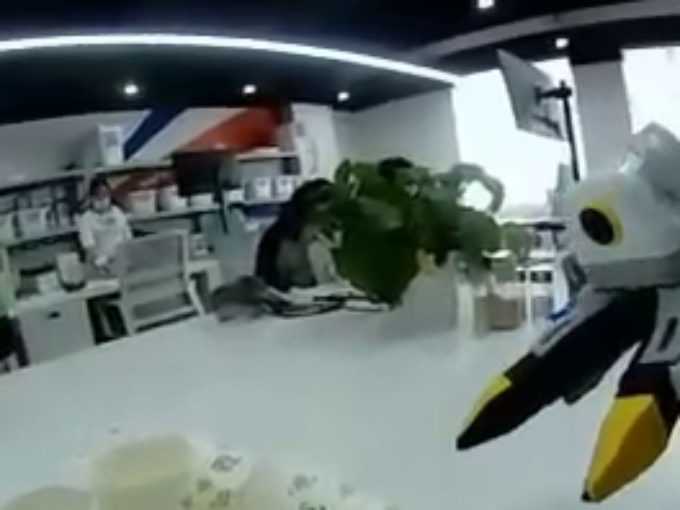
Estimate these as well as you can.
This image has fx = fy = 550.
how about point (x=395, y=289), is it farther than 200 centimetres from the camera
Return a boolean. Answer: False
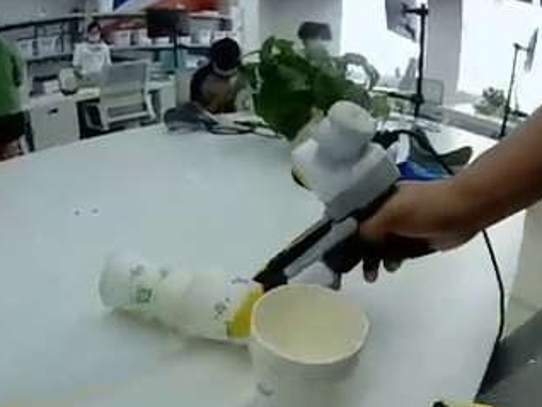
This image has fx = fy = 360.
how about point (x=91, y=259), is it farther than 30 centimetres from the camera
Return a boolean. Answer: True
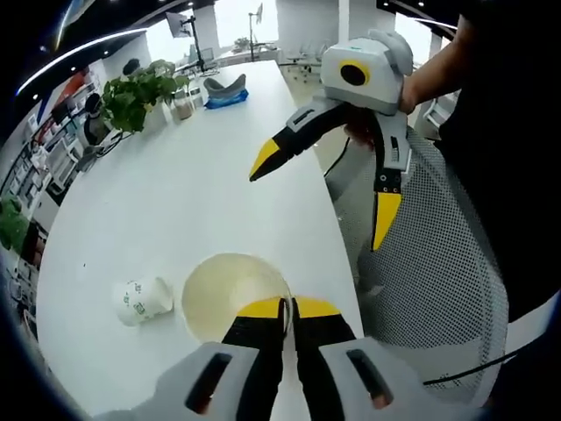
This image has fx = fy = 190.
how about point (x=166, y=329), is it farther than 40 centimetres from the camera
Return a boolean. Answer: False
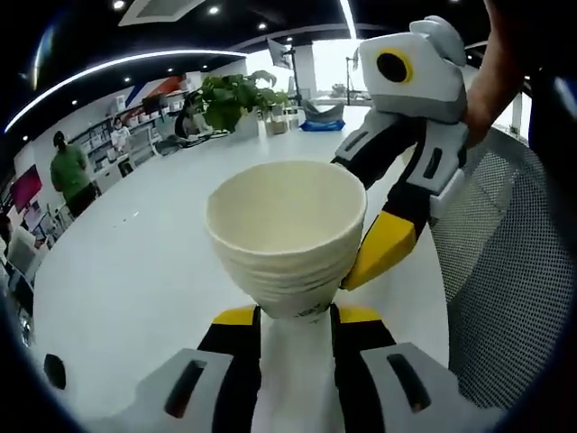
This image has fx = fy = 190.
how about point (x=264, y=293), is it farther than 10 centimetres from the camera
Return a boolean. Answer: False
